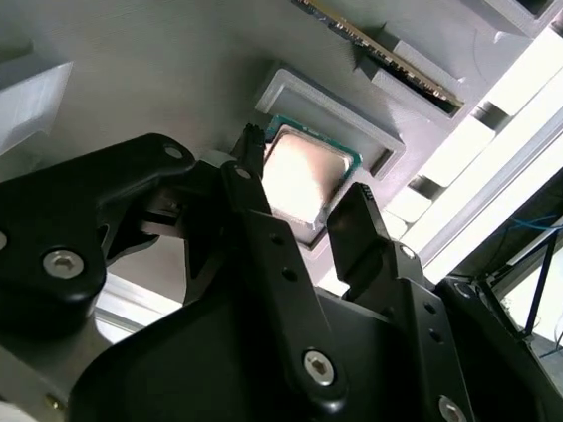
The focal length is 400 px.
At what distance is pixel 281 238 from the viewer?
0.300 feet

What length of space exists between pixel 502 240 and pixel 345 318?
1.337m

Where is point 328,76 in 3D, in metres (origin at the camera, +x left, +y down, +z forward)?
(-0.018, -0.051, 0.148)

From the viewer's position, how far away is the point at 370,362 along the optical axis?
78mm

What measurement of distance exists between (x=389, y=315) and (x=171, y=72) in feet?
0.378

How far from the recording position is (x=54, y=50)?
143 millimetres

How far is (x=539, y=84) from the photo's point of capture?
0.156 meters

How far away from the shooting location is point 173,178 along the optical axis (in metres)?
0.103

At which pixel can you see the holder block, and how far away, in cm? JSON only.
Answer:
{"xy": [383, 147], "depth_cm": 15.3}

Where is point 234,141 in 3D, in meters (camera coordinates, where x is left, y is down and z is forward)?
(0.019, -0.029, 0.163)

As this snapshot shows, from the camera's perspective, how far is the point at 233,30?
0.457 ft

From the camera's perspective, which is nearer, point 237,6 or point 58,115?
point 237,6

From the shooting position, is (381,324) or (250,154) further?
(250,154)

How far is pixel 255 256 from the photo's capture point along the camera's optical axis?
8.3 cm

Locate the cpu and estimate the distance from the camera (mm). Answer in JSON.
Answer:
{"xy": [305, 168], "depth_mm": 150}

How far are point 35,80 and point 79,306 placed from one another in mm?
104

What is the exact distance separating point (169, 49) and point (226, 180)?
6.7 cm

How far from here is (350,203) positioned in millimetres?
147
